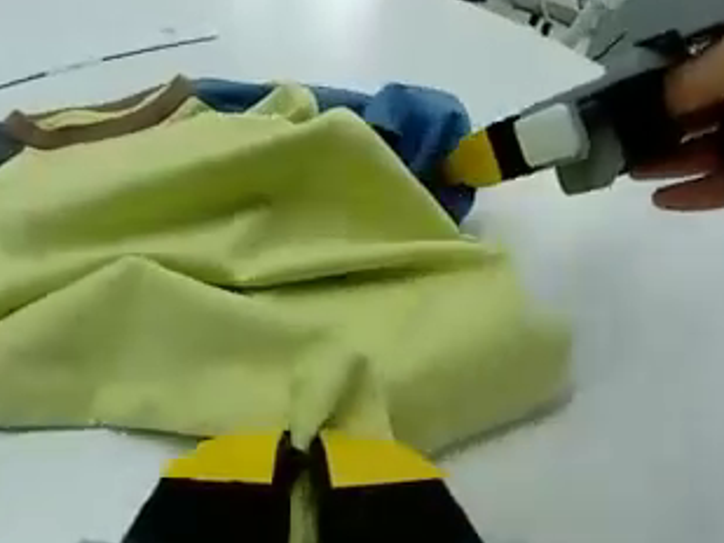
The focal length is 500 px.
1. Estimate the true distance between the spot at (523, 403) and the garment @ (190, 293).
0.123 m
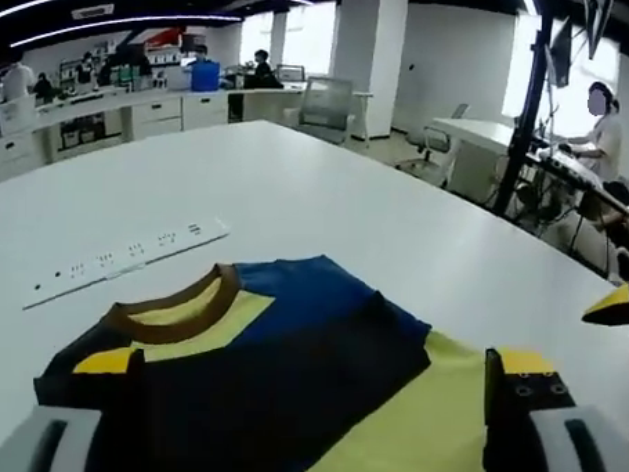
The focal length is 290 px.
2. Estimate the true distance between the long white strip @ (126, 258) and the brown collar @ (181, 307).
0.129 m
